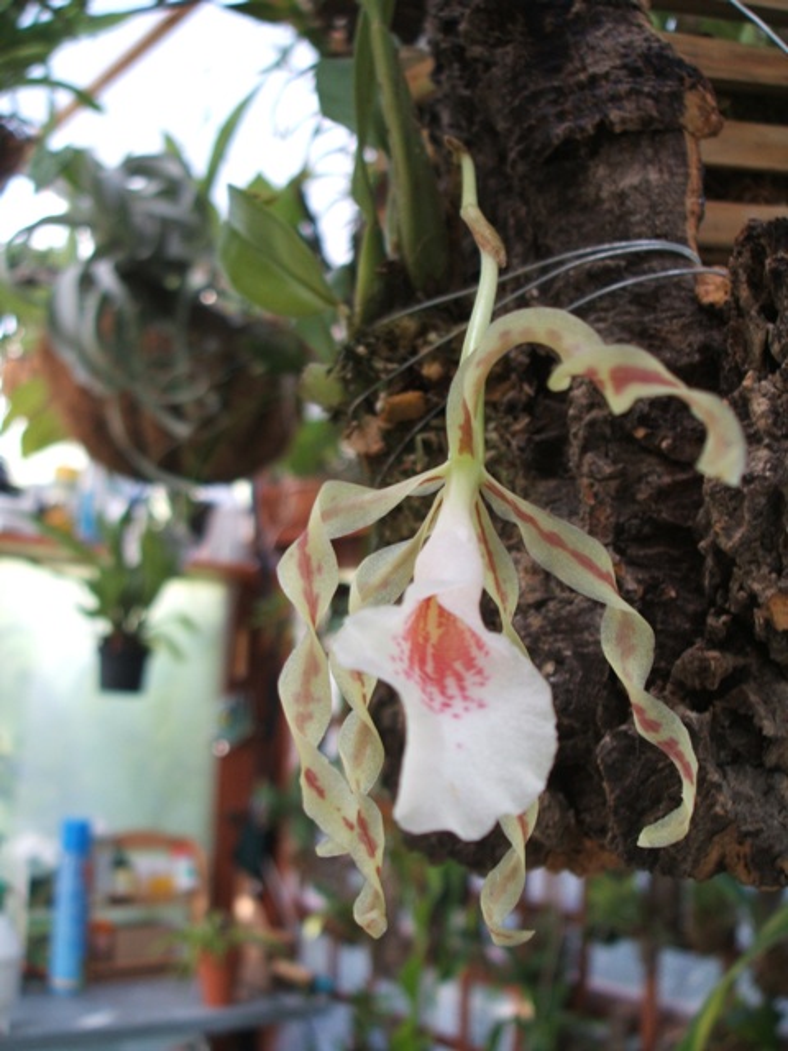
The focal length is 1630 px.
**Camera distance of the spot at <158, 265>? Roughly is fine. Spell it out.**
one hundred sixty-eight centimetres

**How far from the camera would you say the blue bottle is? Roughly is fine. Spell it out.**
two hundred twenty-four centimetres

**Find the real distance, not the image one, between the hanging basket at <179, 401> and the blue bottle at <71, 908>. Roughly is fine. Spell it out.**
eighty-nine centimetres

**Can you tell if the hanging basket at <179, 401> is more than 86 centimetres away from the camera?**
yep

**distance from the spot at <764, 718> to the spot at <498, 771>? Roughly is fine. Spell it out.**
nineteen centimetres

**am i right that the spot at <498, 771> is further from camera than the spot at <171, 895>**
nope

